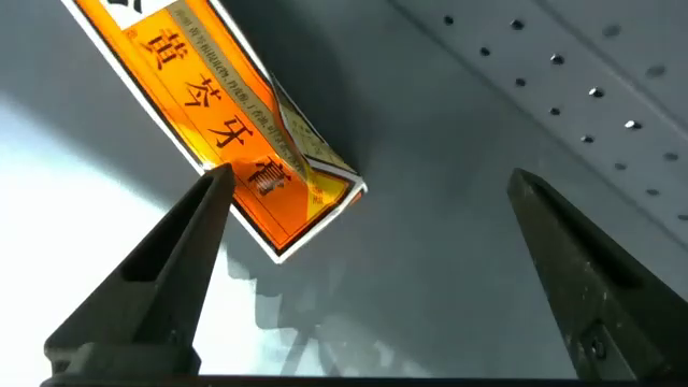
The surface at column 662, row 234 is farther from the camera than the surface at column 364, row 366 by 3.1 cm.
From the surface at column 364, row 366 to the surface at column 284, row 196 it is 10.1 cm.
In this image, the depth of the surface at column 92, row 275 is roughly 16.6 cm.
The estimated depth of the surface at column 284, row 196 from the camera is 15.2 cm.
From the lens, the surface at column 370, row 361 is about 18.2 cm away.
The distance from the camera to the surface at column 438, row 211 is 18.6 cm.
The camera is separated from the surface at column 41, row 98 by 16.8 cm.
